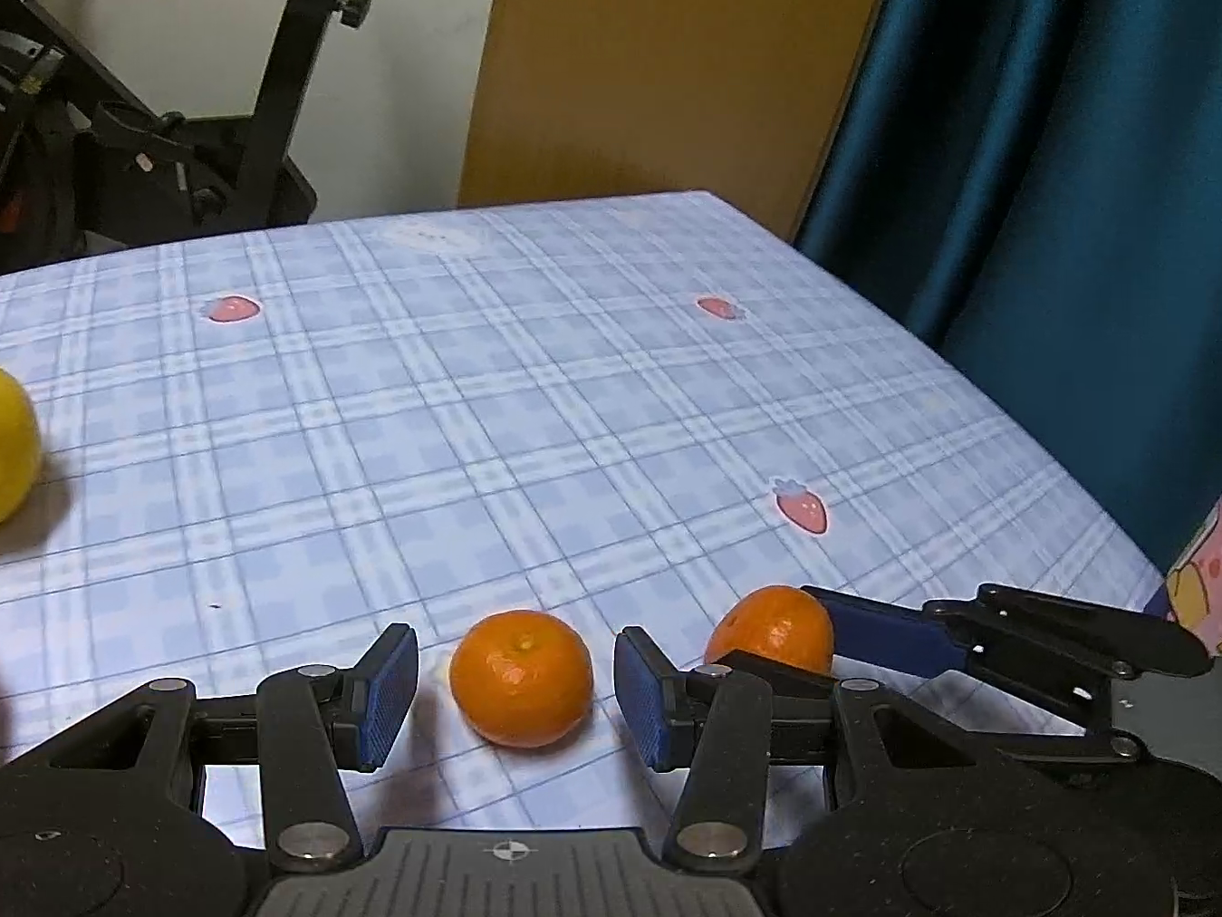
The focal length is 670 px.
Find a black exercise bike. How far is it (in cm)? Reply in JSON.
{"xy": [49, 164], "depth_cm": 76.7}
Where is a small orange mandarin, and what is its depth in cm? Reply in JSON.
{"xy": [522, 680], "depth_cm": 15.1}
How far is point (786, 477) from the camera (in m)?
0.27
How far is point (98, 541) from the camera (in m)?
0.18
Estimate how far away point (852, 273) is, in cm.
58.0
